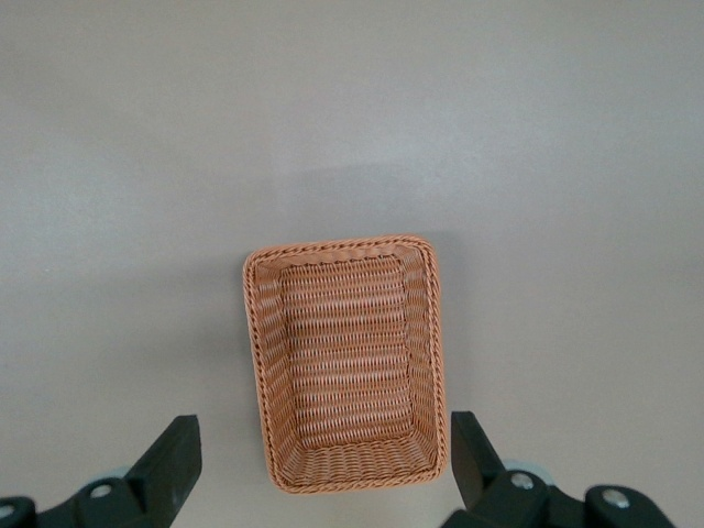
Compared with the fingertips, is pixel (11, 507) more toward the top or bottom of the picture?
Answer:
Bottom.
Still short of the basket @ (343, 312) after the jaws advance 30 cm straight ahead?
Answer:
Yes.
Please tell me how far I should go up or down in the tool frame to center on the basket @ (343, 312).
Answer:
Down by 5.6 cm.
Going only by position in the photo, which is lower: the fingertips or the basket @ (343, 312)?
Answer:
The fingertips.
